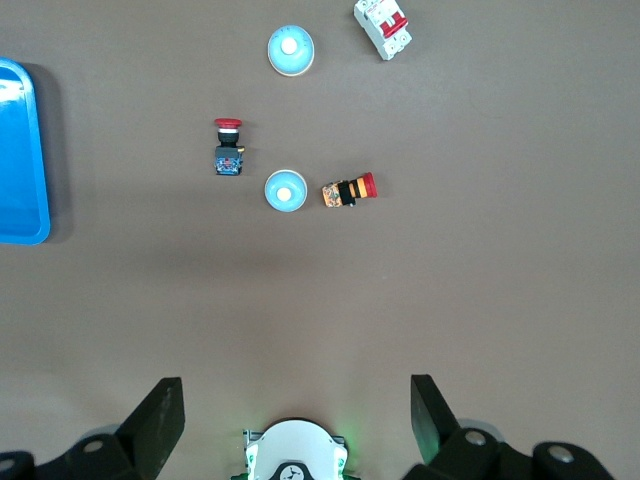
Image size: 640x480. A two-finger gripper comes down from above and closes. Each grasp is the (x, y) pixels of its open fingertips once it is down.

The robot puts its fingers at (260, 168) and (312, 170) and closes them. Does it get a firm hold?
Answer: No

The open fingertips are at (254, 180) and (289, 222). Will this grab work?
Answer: No

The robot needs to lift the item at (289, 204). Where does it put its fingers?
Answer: [[263, 175], [309, 204]]

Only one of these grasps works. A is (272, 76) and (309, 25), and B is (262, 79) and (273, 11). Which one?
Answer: A

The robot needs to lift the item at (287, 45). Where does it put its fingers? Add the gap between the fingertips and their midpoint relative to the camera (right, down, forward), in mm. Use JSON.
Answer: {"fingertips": [[264, 65], [319, 38]], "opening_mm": 83, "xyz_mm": [-42, -260, 528]}

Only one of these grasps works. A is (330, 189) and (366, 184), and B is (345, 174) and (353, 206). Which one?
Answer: B

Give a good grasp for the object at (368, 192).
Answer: [[343, 172], [354, 208]]

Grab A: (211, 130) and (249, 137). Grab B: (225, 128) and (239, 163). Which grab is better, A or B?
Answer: A

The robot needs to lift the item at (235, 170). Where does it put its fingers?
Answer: [[213, 145], [252, 148]]

